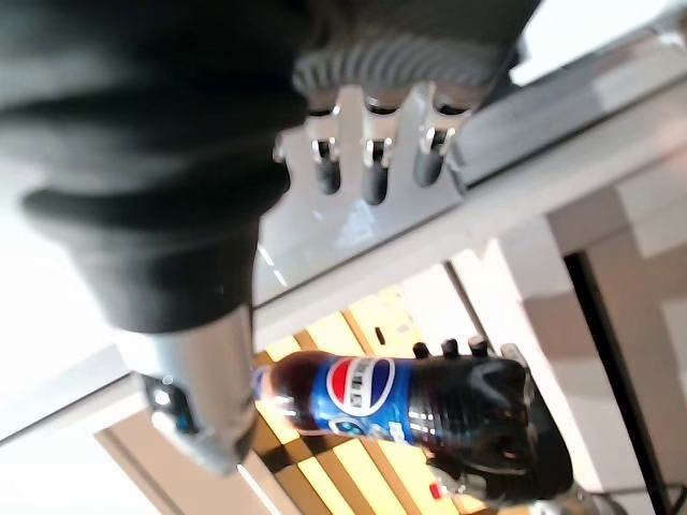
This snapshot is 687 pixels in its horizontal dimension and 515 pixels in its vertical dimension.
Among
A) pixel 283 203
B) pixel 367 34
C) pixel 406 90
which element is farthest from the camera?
pixel 283 203

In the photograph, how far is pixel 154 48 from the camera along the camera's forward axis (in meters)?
0.04

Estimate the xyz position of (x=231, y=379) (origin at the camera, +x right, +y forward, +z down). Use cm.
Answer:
(-2.4, 8.5, 2.6)

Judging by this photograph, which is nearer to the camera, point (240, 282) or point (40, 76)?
point (40, 76)

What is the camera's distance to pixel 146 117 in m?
0.05

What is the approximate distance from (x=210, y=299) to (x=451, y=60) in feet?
0.23

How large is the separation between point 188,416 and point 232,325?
29 mm

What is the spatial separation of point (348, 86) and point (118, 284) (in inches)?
2.45

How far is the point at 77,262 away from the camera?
60 millimetres

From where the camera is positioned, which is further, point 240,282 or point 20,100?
point 240,282

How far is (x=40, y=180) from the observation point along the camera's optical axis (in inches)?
2.05

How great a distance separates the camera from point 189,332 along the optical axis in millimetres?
71

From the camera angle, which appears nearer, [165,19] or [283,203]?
[165,19]

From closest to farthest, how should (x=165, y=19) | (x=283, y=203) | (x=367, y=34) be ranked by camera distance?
(x=165, y=19)
(x=367, y=34)
(x=283, y=203)

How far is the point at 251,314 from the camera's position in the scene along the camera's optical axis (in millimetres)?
83

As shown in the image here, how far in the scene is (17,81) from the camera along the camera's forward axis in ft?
0.14

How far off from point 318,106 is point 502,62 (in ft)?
0.26

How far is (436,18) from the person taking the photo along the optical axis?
2.42 inches

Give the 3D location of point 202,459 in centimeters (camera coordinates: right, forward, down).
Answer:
(-3.6, 9.7, 5.3)

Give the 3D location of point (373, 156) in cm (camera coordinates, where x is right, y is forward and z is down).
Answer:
(2.3, 17.4, -6.0)

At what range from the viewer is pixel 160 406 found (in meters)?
0.08
